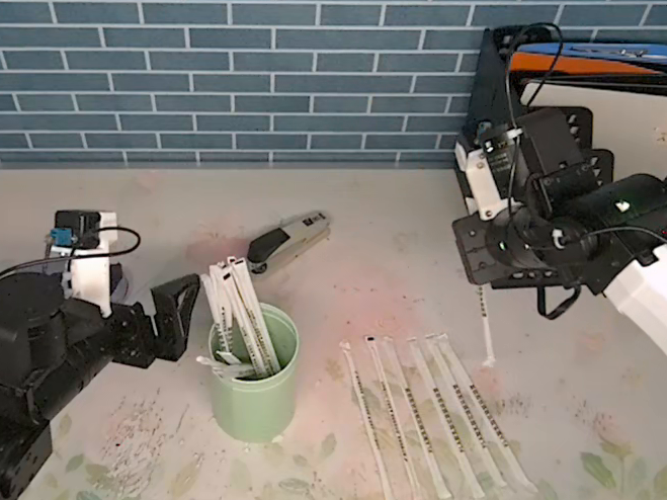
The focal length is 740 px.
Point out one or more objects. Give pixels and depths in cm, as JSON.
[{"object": "green cylindrical cup", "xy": [259, 408], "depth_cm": 87.4}, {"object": "blue folder", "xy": [660, 59], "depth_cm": 97.1}]
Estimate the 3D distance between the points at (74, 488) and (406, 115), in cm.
73.7
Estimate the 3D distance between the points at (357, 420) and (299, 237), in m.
0.289
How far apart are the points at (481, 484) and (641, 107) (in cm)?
50.3
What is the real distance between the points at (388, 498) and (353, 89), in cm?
60.1
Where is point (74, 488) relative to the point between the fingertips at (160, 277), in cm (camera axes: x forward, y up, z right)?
15.3, -26.3, -12.6
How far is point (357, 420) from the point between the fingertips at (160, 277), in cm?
36.4
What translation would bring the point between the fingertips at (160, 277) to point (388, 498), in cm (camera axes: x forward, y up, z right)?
14.4, -27.1, 25.0
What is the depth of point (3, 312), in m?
0.537
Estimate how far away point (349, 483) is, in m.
0.902
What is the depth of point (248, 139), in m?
1.233
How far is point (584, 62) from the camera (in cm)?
99.1
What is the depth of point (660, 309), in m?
0.495
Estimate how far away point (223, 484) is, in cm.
90.2
